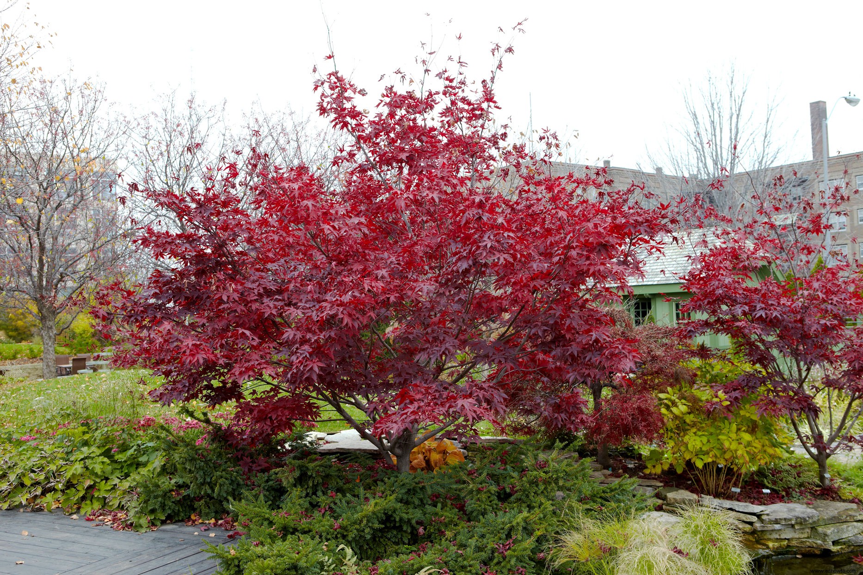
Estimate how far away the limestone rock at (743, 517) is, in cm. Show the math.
Edge pixels: (725, 510), (757, 518)
True size ≈ 27.3 cm
Apparent size = √((757 - 725)² + (518 - 510)²) = 33 px
Focal length ≈ 610 px
Depth = focal length × true size / apparent size = 610 × 27.3 / 33 = 504.6 cm
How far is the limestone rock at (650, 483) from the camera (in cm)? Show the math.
Edge pixels: (638, 481), (663, 484)
True size ≈ 23.5 cm
Apparent size = √((663 - 638)² + (484 - 481)²) = 25 px
Depth = focal length × true size / apparent size = 610 × 23.5 / 25 = 573.4 cm
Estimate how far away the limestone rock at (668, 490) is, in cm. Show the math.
Edge pixels: (655, 495), (679, 488)
True size ≈ 23.0 cm
Apparent size = √((679 - 655)² + (495 - 488)²) = 25 px
Depth = focal length × true size / apparent size = 610 × 23.0 / 25 = 561.2 cm
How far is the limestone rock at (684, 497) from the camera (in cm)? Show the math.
Edge pixels: (665, 497), (698, 497)
True size ≈ 28.7 cm
Apparent size = 698 - 665 = 33 px
Depth = focal length × true size / apparent size = 610 × 28.7 / 33 = 530.5 cm
